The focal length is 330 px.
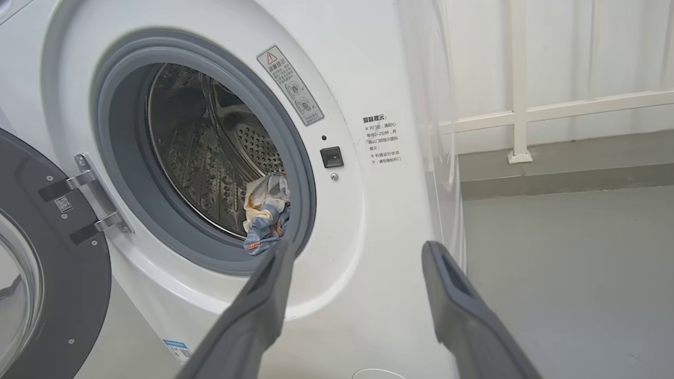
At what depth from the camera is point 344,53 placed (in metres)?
0.264

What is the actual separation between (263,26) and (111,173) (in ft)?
1.067

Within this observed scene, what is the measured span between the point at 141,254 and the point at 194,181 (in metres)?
0.150

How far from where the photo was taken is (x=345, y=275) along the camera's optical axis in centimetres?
38.2

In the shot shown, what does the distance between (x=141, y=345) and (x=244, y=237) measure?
21.41 inches

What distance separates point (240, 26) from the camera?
0.977 feet

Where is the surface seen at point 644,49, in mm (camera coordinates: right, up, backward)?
(825, 376, -810)

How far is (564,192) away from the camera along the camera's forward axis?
0.942 m

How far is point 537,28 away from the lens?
2.845ft

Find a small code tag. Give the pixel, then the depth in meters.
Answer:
(63,204), 0.433 meters

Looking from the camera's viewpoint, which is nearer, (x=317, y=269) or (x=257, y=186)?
(x=317, y=269)

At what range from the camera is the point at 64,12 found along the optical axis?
0.343 metres

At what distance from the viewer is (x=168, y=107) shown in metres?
0.530

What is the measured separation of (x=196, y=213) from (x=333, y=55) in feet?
1.265

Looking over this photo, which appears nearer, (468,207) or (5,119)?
(5,119)

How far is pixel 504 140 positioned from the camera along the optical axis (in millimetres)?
1009

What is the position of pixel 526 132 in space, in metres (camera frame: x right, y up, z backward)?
(0.622, 0.187, -1.030)

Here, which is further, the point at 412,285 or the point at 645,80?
the point at 645,80

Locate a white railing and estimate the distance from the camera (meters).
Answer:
(519, 60), 0.874 meters
